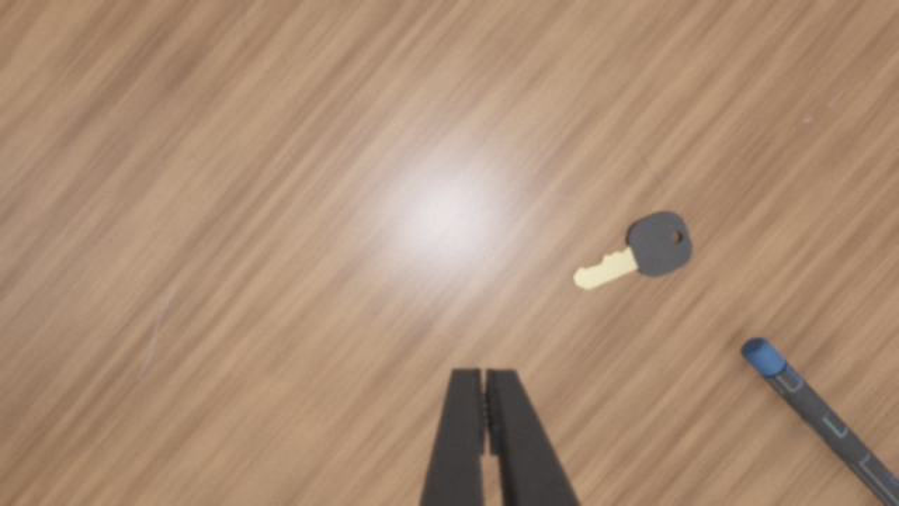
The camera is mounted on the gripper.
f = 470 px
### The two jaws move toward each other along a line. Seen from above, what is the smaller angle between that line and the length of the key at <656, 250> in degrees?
24

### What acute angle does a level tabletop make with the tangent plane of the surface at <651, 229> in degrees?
0

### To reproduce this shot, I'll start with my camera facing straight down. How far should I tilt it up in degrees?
6

